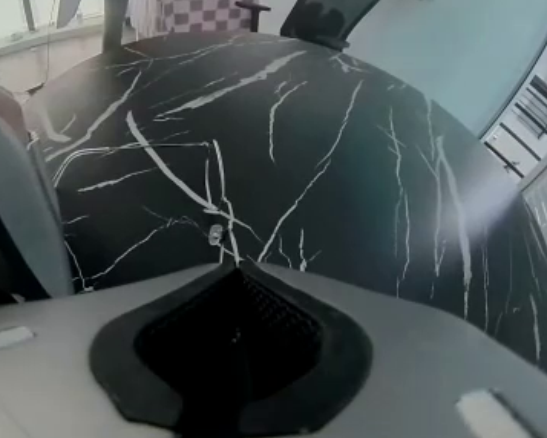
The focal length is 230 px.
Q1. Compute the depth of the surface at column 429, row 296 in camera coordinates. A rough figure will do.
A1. 190 millimetres

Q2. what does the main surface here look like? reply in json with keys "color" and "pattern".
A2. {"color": "black", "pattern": "white marble-like veins"}

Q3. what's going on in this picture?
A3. a wide-angle view from a gripper looks out over a dark tabletop with white veins, with a thin pale cable lying on it and some furniture in the background.

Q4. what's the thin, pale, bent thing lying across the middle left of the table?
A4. looks like a cable or cord

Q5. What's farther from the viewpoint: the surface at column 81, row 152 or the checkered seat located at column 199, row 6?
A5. the checkered seat located at column 199, row 6

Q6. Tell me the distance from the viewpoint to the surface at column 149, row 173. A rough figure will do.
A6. 173 millimetres

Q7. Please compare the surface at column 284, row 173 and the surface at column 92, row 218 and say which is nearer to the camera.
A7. the surface at column 92, row 218

